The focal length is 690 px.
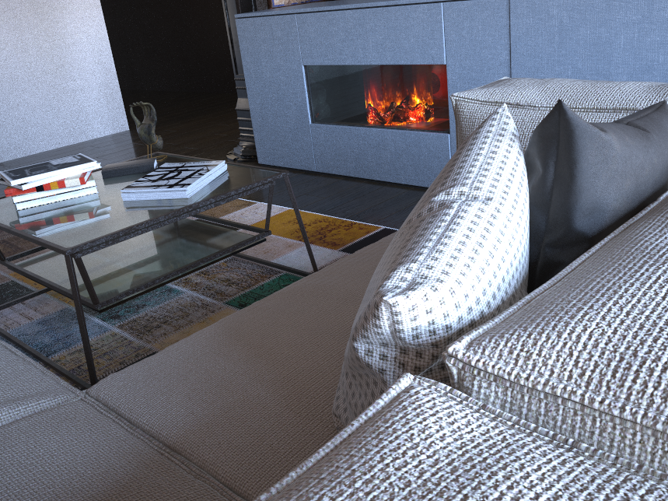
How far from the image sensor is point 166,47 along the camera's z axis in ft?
24.9

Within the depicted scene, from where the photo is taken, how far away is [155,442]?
3.31 feet

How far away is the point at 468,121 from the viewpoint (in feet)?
5.74

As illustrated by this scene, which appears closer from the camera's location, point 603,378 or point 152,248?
point 603,378

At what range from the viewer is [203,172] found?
2.18 meters

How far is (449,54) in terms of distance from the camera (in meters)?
2.88

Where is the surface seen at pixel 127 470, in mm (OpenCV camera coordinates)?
(-276, 295, 925)

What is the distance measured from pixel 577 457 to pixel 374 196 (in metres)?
2.79

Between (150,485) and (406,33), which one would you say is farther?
(406,33)

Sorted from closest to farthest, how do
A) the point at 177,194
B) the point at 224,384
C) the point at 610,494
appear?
the point at 610,494 < the point at 224,384 < the point at 177,194

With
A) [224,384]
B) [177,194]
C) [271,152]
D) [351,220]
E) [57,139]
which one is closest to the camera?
[224,384]

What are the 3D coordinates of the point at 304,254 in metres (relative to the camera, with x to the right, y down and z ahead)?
(-0.11, 0.01, 2.61)

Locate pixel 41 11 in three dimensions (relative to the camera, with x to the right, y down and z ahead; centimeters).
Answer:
(-213, -174, 506)

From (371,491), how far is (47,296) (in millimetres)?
2333

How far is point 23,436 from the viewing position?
1013mm

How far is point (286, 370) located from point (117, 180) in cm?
149

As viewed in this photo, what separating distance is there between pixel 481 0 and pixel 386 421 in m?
2.51

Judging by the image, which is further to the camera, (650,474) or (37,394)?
(37,394)

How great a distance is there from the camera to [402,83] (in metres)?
3.12

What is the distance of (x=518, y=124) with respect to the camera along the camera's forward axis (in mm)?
1642

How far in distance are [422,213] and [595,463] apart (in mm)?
409

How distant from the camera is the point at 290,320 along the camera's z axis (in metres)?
1.25

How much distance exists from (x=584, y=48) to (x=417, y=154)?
92cm
